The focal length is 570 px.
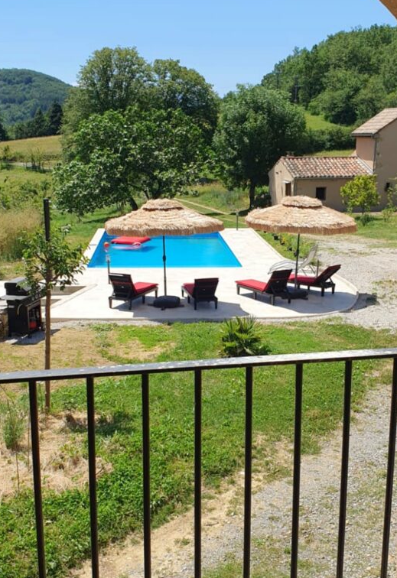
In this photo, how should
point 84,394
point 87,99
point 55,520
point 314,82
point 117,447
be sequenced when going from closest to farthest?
1. point 55,520
2. point 117,447
3. point 84,394
4. point 87,99
5. point 314,82

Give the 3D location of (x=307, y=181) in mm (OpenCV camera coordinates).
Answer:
(4792, -4722, 24933)

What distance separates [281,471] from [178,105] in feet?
130

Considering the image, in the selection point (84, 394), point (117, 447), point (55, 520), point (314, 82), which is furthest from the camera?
point (314, 82)

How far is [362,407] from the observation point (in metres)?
6.74

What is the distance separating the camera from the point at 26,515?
4649mm

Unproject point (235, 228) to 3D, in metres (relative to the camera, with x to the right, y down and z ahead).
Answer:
(1.48, -2.38, 22.47)

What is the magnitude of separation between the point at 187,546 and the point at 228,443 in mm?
1532

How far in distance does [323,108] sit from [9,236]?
35.5 meters

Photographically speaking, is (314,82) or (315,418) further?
(314,82)

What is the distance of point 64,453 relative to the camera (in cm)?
561

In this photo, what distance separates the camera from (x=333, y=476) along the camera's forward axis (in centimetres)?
527

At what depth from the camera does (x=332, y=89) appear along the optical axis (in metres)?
46.7

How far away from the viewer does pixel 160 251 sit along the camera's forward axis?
63.9 ft

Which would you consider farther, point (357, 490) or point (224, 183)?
point (224, 183)

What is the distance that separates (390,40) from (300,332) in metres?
47.4

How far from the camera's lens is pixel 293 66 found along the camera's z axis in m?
54.2

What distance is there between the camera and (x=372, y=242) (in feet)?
62.0

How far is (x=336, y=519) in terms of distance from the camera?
15.3 ft

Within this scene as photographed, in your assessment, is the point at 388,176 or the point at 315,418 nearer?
the point at 315,418

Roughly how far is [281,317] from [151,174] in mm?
16092

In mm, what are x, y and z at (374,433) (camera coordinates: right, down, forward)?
(1851, 1523, 6093)

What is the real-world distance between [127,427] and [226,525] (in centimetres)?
189
